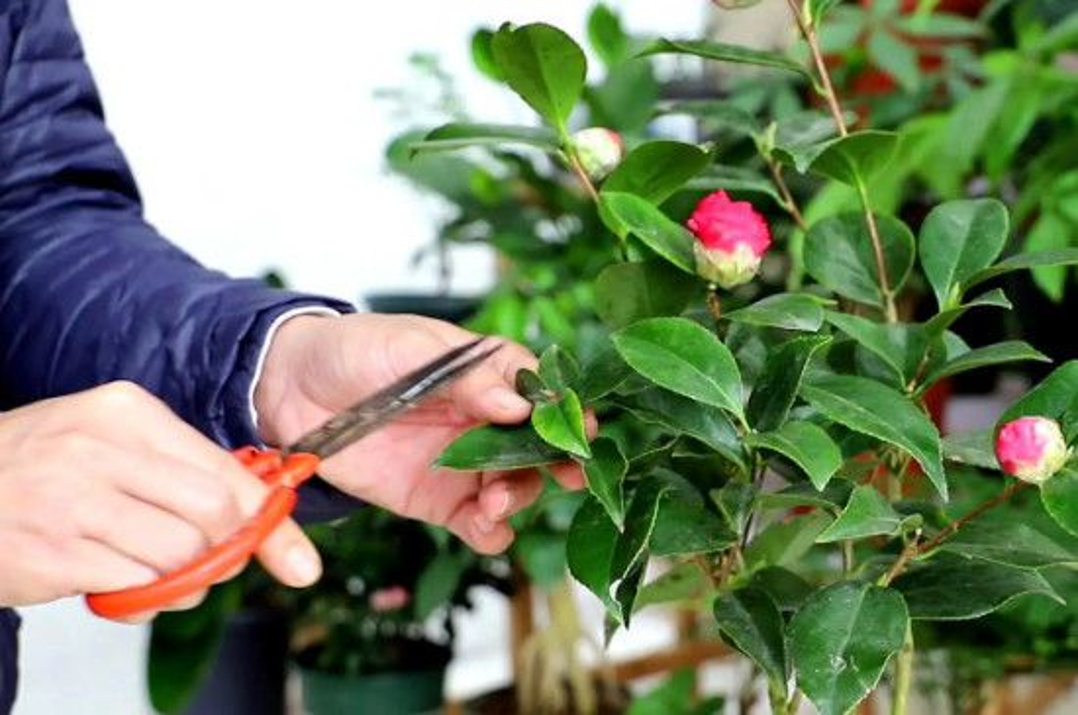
the orange scissor handle-the glossy leaf at [726, 53] closer to camera:
The orange scissor handle
depth to the scissors:
707 mm
the metal scissor blade at [389, 402]/pixel [163, 298] farther from lens:
Pixel [163, 298]
pixel [945, 596] camera distance:
719 mm
more distant of pixel [318, 355] / pixel [63, 520]:
Pixel [318, 355]
